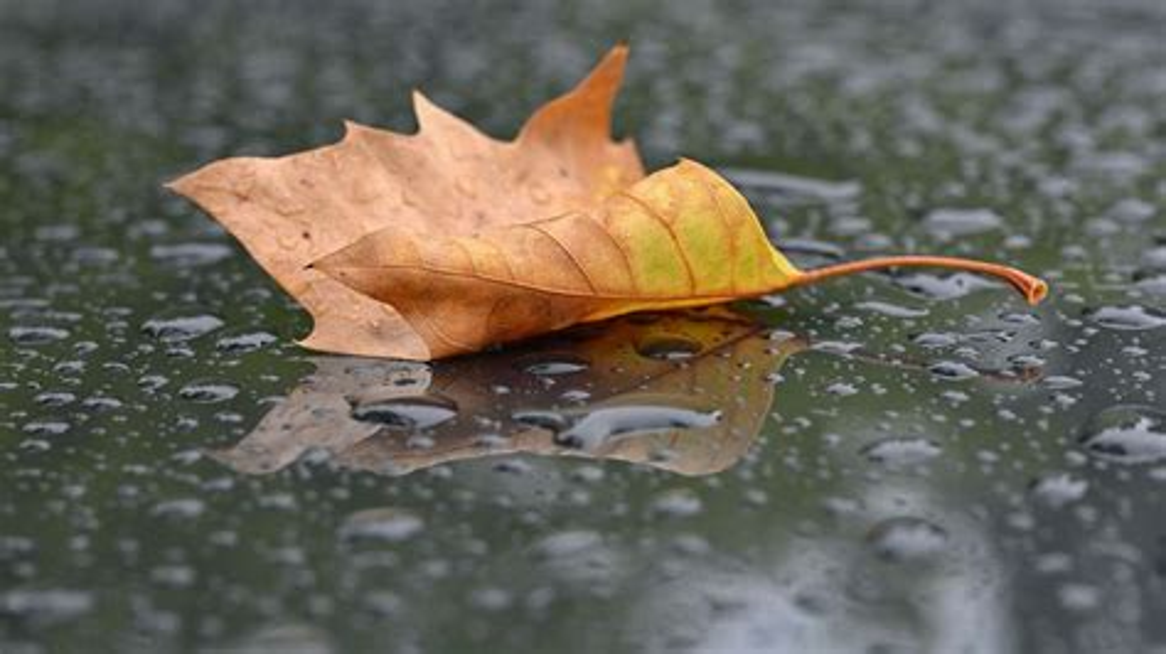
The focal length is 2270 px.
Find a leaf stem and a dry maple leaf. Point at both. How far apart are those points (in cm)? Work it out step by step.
Leaf stem: at (933, 261), depth ≈ 34.0 cm
Dry maple leaf: at (503, 232), depth ≈ 32.3 cm
Difference in the image plane ≈ 6.4 cm
Depth difference = 34.0 - 32.3 = 1.7 cm
Straight-line distance = sqrt(difference in the image plane^2 + depth difference^2) = sqrt(6.4^2 + 1.7^2) = 6.6 cm
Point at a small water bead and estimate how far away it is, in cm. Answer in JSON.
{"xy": [633, 424], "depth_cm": 29.6}
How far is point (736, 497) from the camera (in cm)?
27.9
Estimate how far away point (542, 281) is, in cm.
32.3
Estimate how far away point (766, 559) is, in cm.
26.5
